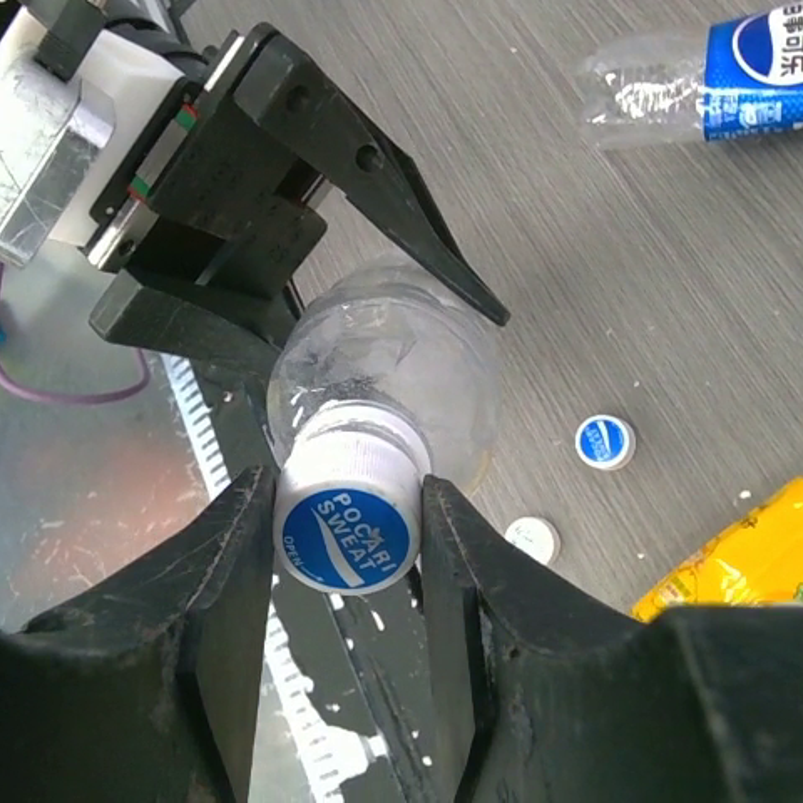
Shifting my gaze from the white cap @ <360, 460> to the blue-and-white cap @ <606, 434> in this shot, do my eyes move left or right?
Right.

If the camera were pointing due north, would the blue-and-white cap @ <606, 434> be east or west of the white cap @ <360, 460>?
East.

